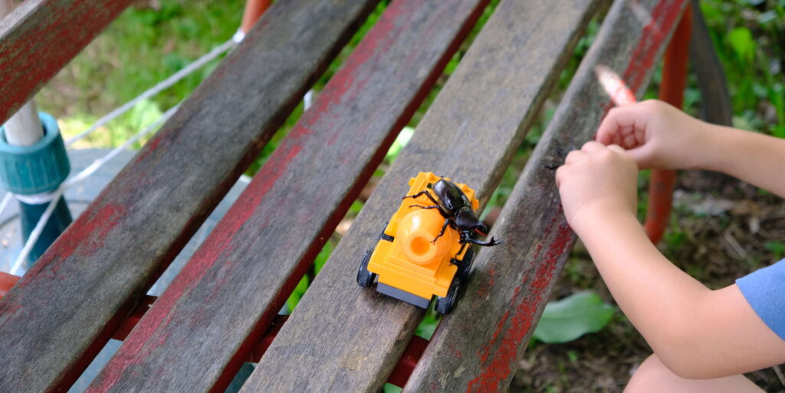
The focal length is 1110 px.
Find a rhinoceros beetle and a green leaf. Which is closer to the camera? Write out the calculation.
Rhinoceros beetle: pixel (455, 212), depth ≈ 70.4 cm
Green leaf: pixel (573, 318), depth ≈ 105.7 cm
Depths: 70.4 < 105.7
Answer: rhinoceros beetle
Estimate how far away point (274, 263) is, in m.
0.756
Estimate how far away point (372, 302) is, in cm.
72.0
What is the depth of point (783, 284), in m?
0.669
